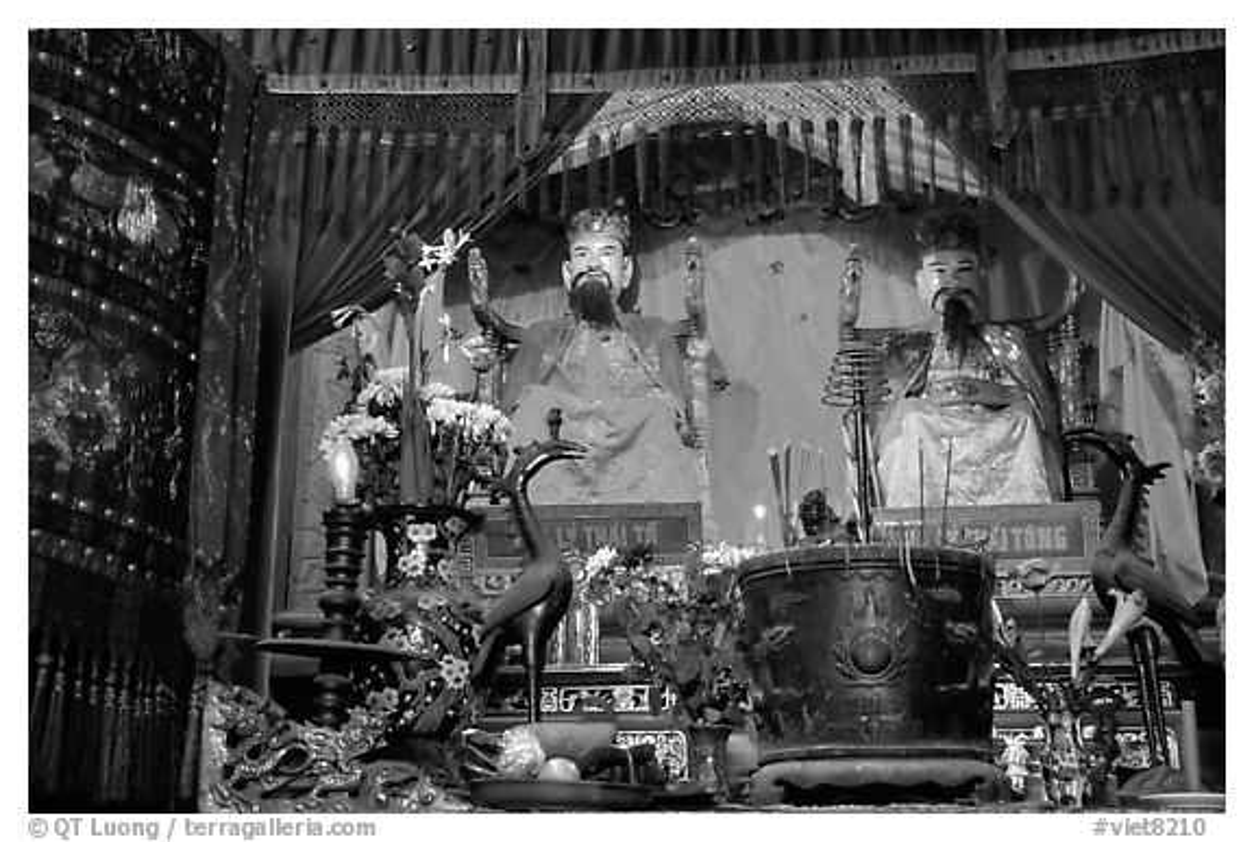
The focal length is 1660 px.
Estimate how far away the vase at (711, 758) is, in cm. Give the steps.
Opposite edges: (717, 724), (717, 801)
True span: about 18.1 cm
Span in pixels = 801 - 724 = 77 px
Depth = focal length * true span / span in pixels = 1660 * 18.1 / 77 = 390.2 cm
